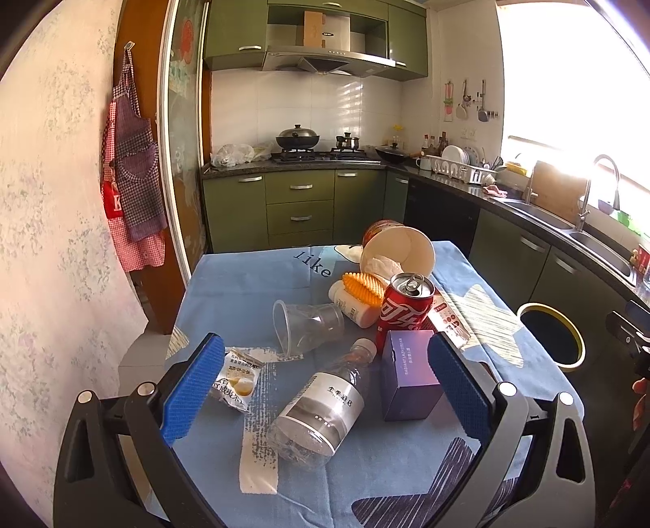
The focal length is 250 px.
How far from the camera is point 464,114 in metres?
1.359

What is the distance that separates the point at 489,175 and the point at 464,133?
47.7cm

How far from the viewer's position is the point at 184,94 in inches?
36.24

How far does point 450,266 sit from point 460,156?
124.3 cm

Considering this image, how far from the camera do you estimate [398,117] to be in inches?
77.04

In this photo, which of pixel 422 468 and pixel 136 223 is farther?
pixel 136 223

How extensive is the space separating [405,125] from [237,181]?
5.186 feet

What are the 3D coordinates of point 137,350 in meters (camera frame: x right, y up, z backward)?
(-1.066, -0.476, -1.093)

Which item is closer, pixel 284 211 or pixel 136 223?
pixel 136 223

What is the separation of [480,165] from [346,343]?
1611 mm

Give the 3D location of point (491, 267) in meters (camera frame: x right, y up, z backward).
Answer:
(0.758, 0.005, -0.933)

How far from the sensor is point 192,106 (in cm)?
112.1

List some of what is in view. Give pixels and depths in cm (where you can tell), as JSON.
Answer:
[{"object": "blue tablecloth", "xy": [244, 280], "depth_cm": 46.4}, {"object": "clear cup", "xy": [305, 325]}, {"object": "purple box", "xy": [408, 374], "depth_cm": 21.1}, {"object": "tipped paper bucket", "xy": [396, 252], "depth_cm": 41.8}, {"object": "snack wrapper", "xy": [236, 380], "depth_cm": 25.4}, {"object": "orange brush", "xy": [360, 291], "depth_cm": 34.2}]

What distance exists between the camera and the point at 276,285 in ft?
1.514

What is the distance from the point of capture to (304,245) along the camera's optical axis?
176.4cm

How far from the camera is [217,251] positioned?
1.600m

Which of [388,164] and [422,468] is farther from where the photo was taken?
[388,164]

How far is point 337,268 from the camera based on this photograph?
51.1cm
